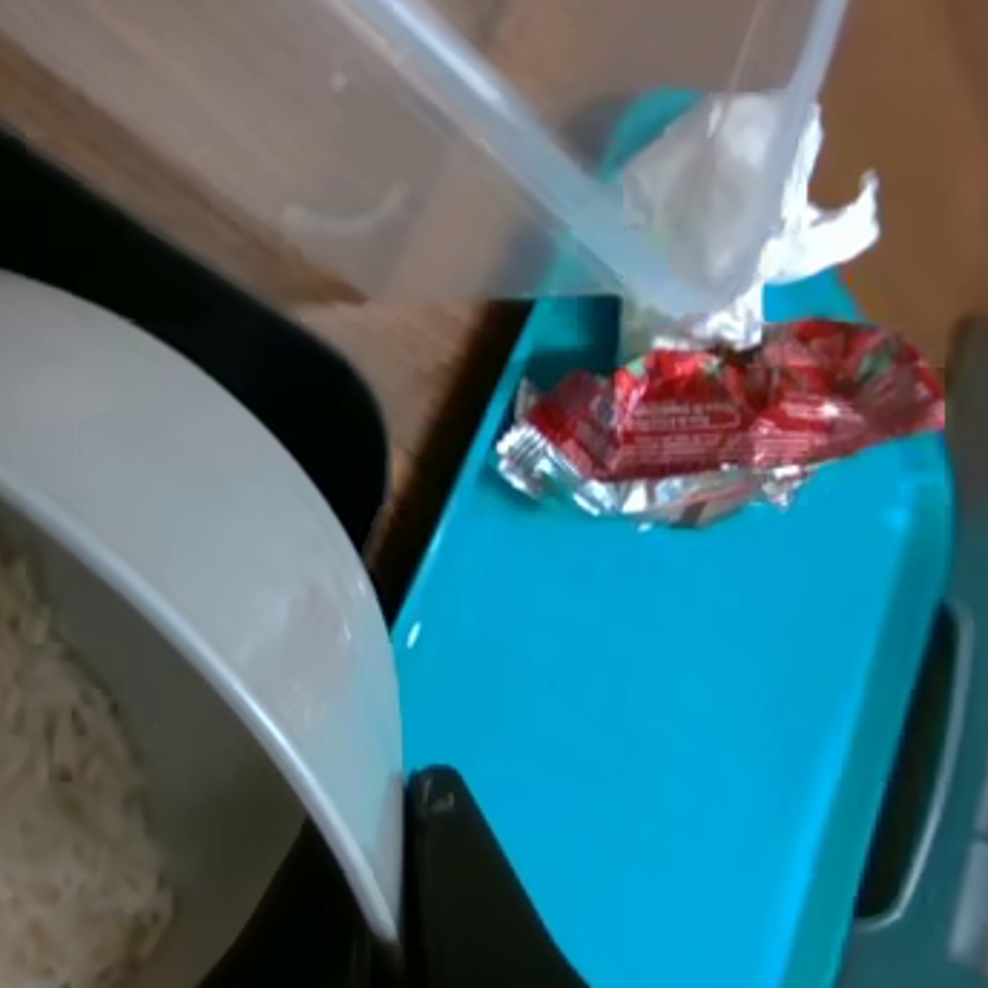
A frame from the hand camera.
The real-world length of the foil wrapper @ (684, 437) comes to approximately 12 cm.
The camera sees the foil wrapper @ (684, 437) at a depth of 25 cm.
